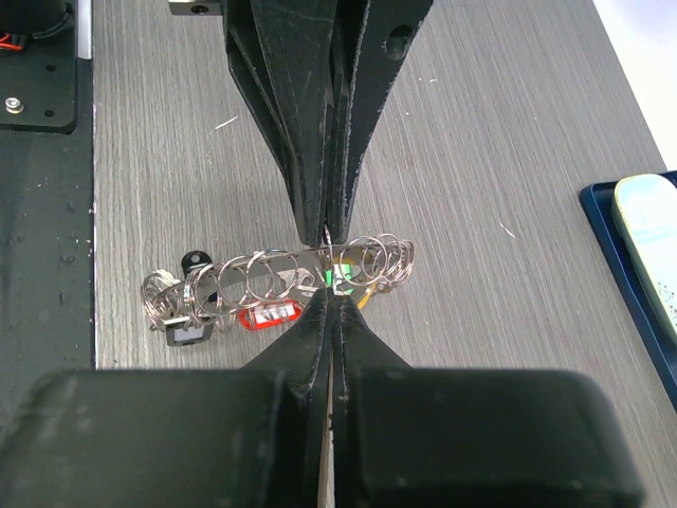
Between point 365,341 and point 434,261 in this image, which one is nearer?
point 365,341

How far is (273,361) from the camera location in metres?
0.085

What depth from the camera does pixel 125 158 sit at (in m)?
0.310

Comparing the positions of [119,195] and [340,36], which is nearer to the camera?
[340,36]

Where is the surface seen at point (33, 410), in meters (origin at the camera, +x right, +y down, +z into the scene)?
(-0.024, 0.012, 0.033)

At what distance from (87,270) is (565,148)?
0.521 meters

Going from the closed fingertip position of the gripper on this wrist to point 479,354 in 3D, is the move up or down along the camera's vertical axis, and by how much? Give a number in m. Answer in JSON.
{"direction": "down", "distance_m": 0.071}

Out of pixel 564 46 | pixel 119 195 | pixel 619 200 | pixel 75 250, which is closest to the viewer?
pixel 75 250

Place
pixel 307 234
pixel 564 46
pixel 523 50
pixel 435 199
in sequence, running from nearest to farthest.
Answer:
pixel 307 234 < pixel 435 199 < pixel 523 50 < pixel 564 46

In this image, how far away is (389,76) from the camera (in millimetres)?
117

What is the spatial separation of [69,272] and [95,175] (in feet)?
0.243

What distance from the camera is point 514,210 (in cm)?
43.8

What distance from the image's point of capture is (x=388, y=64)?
113 mm

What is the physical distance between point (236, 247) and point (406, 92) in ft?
0.831

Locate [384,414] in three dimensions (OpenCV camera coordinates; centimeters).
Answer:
(0.3, 1.3, 3.2)

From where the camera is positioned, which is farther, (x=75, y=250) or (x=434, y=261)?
(x=434, y=261)

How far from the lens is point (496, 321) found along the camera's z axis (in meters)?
0.383

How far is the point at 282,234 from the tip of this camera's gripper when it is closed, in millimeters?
193

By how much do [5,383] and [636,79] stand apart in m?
0.823

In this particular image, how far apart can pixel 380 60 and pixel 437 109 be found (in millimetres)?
361

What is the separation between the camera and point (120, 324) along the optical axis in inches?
10.75

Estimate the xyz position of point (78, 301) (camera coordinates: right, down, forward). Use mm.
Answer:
(-171, 31, 268)

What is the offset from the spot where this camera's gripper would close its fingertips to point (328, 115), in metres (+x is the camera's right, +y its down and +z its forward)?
(-0.001, -0.059, -0.026)

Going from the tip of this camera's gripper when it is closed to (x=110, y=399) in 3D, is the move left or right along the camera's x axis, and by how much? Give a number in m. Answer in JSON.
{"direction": "left", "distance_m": 0.016}

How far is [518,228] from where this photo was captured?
1.416 ft

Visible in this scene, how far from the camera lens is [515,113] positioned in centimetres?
49.1

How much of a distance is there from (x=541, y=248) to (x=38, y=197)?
446mm
